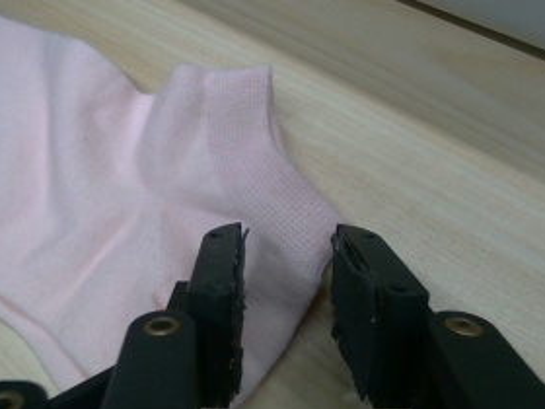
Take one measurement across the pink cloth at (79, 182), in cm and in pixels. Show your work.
Actual size ~ 9.2 cm
Opposite edges: (45, 365), (103, 59)
Size in pixels = sqrt((103 - 45)**2 + (365 - 59)**2) = 311 px
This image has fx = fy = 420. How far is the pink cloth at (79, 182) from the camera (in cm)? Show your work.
Depth = focal length * actual size / size in pixels = 420 * 9.2 / 311 = 12.4 cm
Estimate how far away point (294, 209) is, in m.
0.098
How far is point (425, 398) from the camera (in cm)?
6.6
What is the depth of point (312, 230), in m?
0.096
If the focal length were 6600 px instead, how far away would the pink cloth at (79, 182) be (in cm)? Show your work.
Depth = focal length * actual size / size in pixels = 6600 * 9.2 / 311 = 195.2 cm
